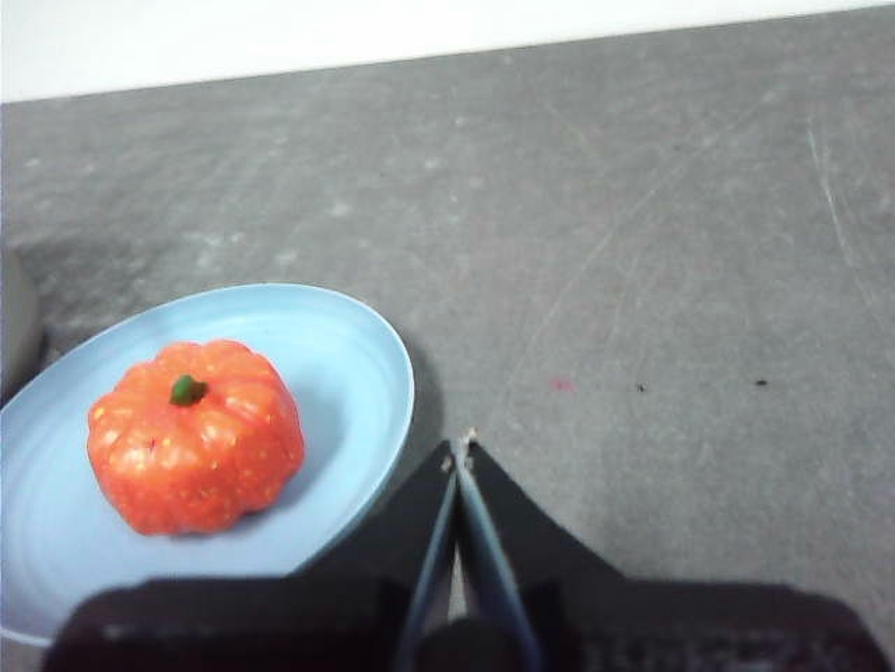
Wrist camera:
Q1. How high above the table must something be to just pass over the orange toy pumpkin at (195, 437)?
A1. Its top is 62mm up.

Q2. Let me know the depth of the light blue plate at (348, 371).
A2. Estimated at 322mm.

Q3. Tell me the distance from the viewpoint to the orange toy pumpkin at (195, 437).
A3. Roughly 229mm.

